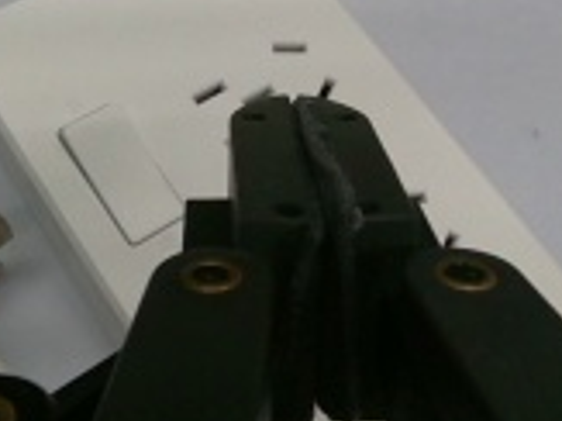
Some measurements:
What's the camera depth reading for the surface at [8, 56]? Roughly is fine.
around 16 cm
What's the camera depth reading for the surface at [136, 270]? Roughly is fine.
around 15 cm
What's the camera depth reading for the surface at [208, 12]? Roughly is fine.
around 17 cm
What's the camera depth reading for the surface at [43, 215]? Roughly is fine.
around 16 cm
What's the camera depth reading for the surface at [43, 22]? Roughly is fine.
around 16 cm
